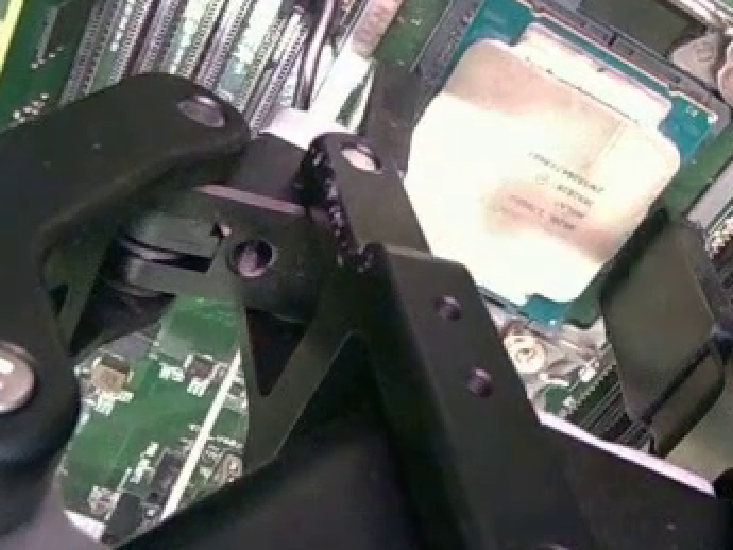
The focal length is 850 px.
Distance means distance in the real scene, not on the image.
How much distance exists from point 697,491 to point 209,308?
119 mm

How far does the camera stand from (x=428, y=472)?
0.071 m

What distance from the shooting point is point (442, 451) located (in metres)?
0.070

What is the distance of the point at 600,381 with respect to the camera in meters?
0.182

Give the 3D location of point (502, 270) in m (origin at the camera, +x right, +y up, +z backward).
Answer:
(0.025, 0.001, -0.155)

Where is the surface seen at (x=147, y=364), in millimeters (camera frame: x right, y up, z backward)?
(-48, -20, -196)

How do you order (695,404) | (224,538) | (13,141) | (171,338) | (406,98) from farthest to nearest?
1. (171,338)
2. (406,98)
3. (695,404)
4. (13,141)
5. (224,538)

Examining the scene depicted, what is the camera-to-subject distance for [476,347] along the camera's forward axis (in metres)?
0.083

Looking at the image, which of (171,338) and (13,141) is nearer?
(13,141)

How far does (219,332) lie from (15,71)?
0.254 ft

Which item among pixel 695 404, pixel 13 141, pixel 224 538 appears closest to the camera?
pixel 224 538

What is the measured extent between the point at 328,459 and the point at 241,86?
9.3 cm

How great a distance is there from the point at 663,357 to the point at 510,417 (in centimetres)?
6.1

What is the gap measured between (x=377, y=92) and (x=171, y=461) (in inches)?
4.64

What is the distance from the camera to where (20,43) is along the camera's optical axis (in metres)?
0.121

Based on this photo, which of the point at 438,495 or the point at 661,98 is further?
the point at 661,98

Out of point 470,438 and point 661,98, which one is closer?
point 470,438

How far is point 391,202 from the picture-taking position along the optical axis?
108 millimetres

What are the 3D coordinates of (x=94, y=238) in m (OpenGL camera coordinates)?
(-0.027, 0.004, -0.087)

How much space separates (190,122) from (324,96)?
0.050 meters

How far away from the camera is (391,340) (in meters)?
0.083

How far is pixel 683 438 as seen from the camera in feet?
0.369

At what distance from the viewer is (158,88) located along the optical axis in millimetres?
107
